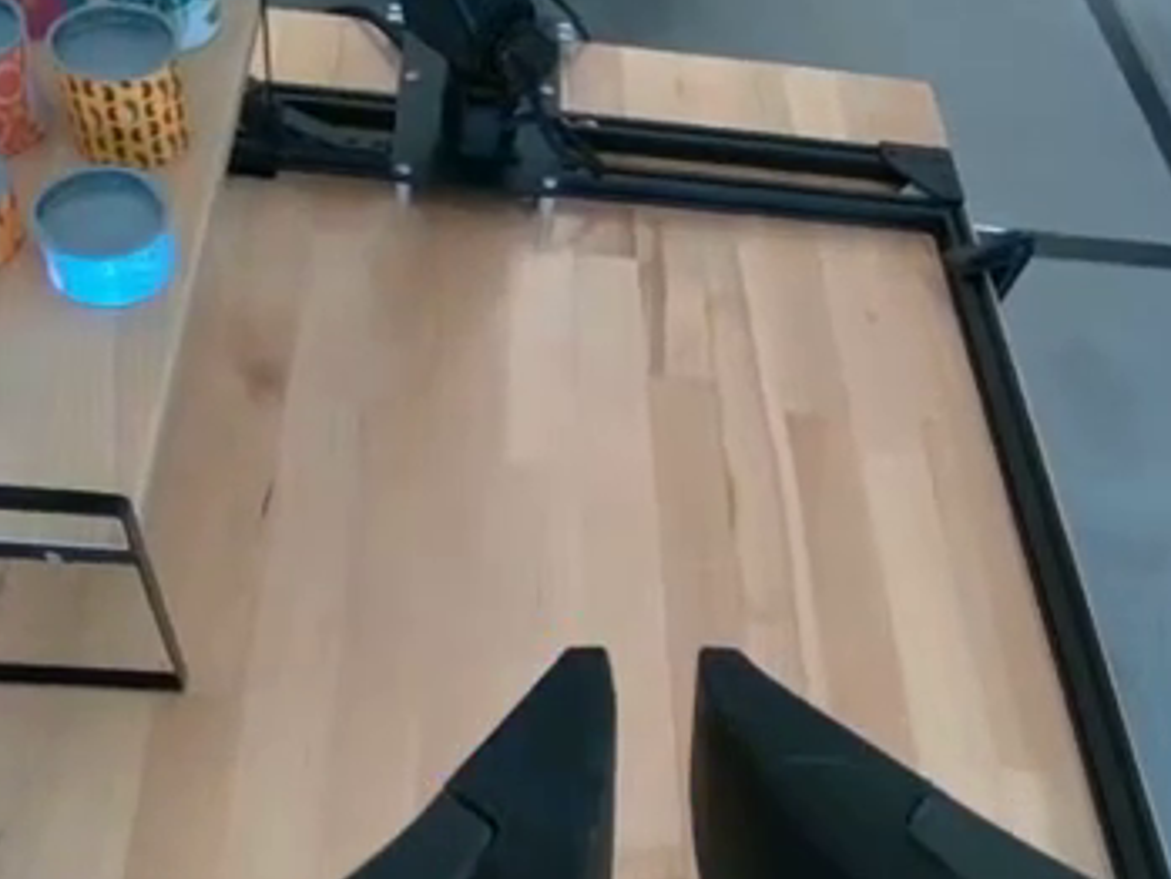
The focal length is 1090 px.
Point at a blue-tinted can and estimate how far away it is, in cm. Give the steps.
Pixel: (102, 236)
Opposite edges: (38, 238), (176, 238)
Span in pixels = 176 − 38 = 138 px
Actual span ≈ 6.5 cm
Distance from the camera = focal length × actual span ÷ span in pixels = 1090 × 6.5 ÷ 138 = 51.3 cm
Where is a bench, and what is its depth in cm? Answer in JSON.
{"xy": [598, 417], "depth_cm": 72.1}
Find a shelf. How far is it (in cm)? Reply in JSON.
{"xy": [31, 387], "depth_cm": 50.0}
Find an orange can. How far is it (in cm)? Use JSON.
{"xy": [119, 82], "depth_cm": 53.5}
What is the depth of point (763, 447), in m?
0.72
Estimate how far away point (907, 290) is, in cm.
82.1
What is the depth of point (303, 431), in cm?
68.6
